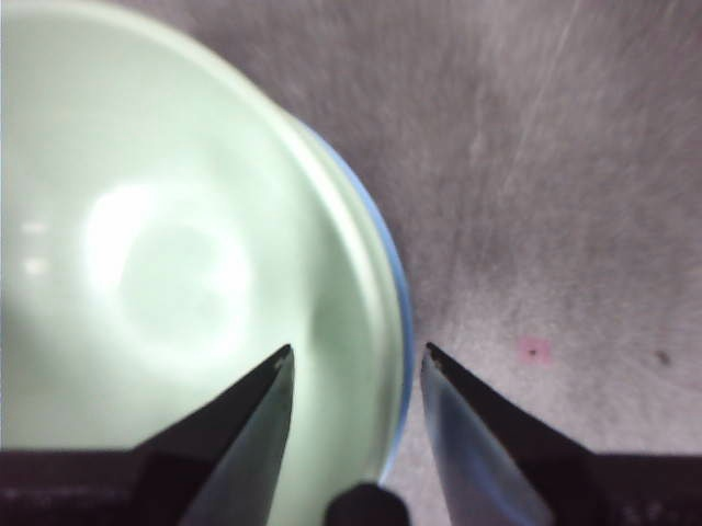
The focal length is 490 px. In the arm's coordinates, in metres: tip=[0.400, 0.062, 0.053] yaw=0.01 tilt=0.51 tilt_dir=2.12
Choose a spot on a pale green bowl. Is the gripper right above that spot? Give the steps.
Pale green bowl: at (187, 235)
Going straight down, the gripper lands at: (359, 356)
Error right in the picture ≈ -0.072 m
Error up in the picture ≈ 0.038 m
Picture right, in the arm's axes = (cos(yaw), sin(yaw)) = (cos(0.01), sin(0.01)) = (1.000, 0.010)
Picture up, in the arm's axes = (-sin(yaw), cos(yaw)) = (-0.010, 1.000)
Move = error right * picture right + error up * picture up = -0.072 * (1.000, 0.010) + 0.038 * (-0.010, 1.000) = (-0.072, 0.037) m
New position = tip + move = (0.400, 0.062) + (-0.072, 0.037) = (0.328, 0.099) m
Distance to move = sqrt((-0.072)^2 + 0.037^2) = 0.081 m
Lined up (within 0.02 m)? 0.081 >= 0.02, so no
